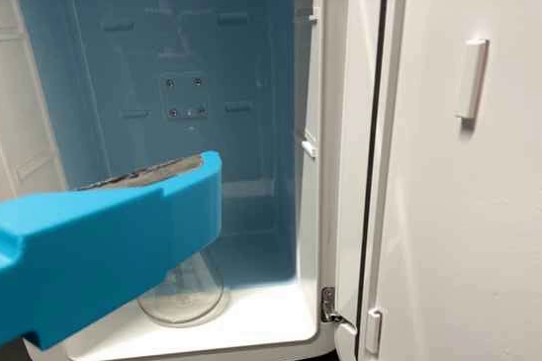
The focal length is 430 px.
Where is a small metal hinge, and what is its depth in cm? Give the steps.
Position in the image: (328, 315)
Endpoints: (329, 286), (332, 321)
Size in the image = sqrt((332 - 329)**2 + (321 - 286)**2) = 35 px
Real size ~ 2.8 cm
Depth = focal length * real size / size in the image = 430 * 2.8 / 35 = 34.4 cm
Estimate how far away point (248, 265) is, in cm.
49.2
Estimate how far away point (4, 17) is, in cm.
30.6
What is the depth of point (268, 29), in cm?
44.1
